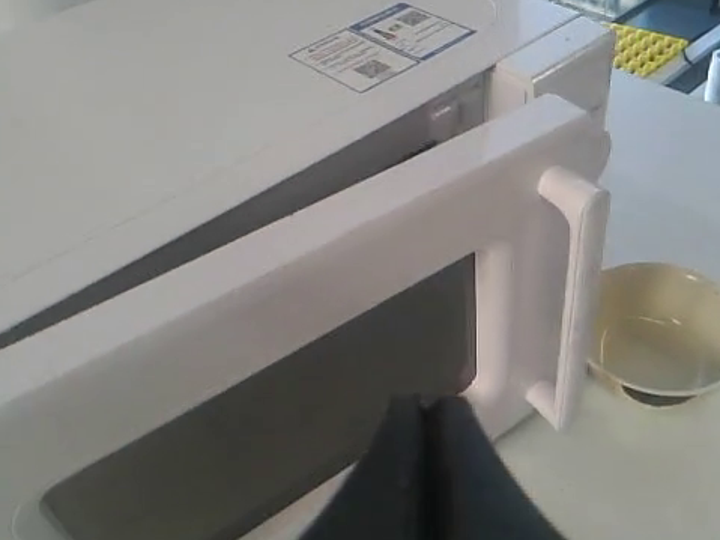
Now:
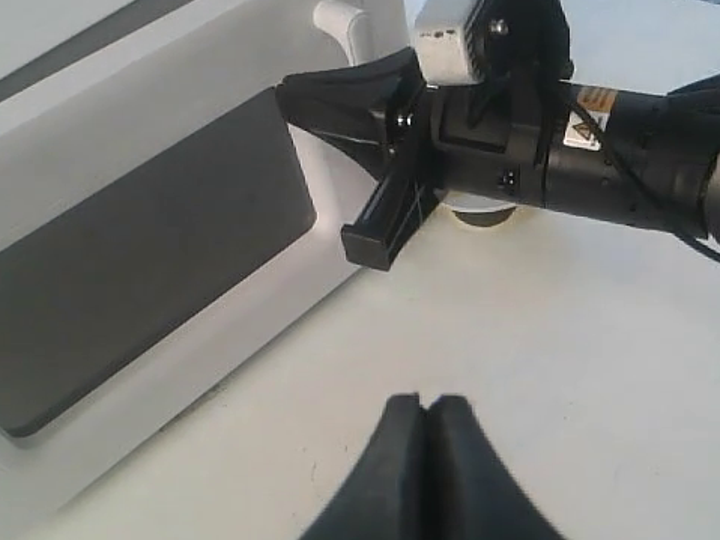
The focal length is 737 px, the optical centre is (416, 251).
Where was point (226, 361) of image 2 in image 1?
hidden
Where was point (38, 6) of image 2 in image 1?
[242, 134]
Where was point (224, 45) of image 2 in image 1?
[446, 211]
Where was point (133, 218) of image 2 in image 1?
[307, 379]
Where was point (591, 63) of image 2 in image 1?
out of view
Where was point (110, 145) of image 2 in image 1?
[312, 310]
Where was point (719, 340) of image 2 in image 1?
out of view
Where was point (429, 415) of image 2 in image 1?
on the gripper
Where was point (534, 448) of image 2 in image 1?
out of view
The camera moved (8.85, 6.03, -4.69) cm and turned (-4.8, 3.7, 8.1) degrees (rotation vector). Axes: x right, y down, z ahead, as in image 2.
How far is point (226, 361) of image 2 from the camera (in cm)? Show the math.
In image 1: hidden, so can't triangulate
Depth ≈ 53.7 cm
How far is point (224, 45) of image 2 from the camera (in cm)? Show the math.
In image 1: (446, 211)
Lens distortion: small
Corrected for the turn = (446, 211) rotated by (4.8, -3.7, -8.1) degrees = (388, 148)
Shift in x = 388 - 224 = 164 px
Pixels from centre = 388 - 416 = -28 px
Depth = (focal length × move right - pixels from centre × move ahead) / shift = (737 × 8.85 - (-28) × (-4.69)) / 164 = (6522.45 - 131.32) / 164 = 6391.13 / 164 = 39.0 cm
